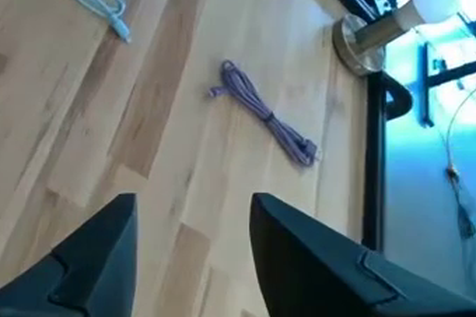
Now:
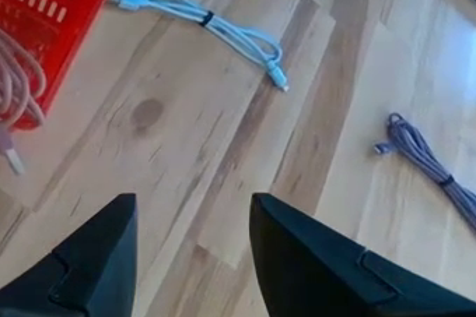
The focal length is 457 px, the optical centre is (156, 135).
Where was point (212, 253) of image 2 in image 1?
[62, 195]
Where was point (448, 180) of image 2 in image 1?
[270, 117]
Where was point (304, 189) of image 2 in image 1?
[146, 132]
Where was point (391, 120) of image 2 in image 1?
[224, 67]
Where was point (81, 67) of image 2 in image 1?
out of view
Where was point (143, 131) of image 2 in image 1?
out of view
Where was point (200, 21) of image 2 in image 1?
out of view
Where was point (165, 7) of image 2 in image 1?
out of view
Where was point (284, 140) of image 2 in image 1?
[128, 88]
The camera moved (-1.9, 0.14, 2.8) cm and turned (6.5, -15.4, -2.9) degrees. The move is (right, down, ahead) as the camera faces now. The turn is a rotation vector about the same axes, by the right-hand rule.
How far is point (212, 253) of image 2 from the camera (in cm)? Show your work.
Same point in image 1: (62, 195)
Lens distortion: small
With the camera's turn undone = (62, 195) rotated by (-6.5, 15.4, 2.9) degrees = (181, 246)
Disparity in x = 181 − 212 = -31 px
Pixels from centre = 181 − 156 = 25 px
Depth = (focal length × move right − pixels from centre × move ahead) ÷ disparity = (457 × (-1.9) − 25 × 2.8) ÷ (-31) = (-868.3 − 70) ÷ (-31) = -938.3 ÷ (-31) = 30.3 cm
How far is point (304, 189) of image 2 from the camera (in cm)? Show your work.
Same point in image 1: (146, 132)
Lens distortion: small
With the camera's turn undone = (146, 132) rotated by (-6.5, 15.4, 2.9) degrees = (270, 188)
Disparity in x = 270 − 304 = -34 px
Pixels from centre = 270 − 156 = 114 px
Depth = (focal length × move right − pixels from centre × move ahead) ÷ disparity = (457 × (-1.9) − 114 × 2.8) ÷ (-34) = (-868.3 − 319.2) ÷ (-34) = -1187.5 ÷ (-34) = 34.9 cm
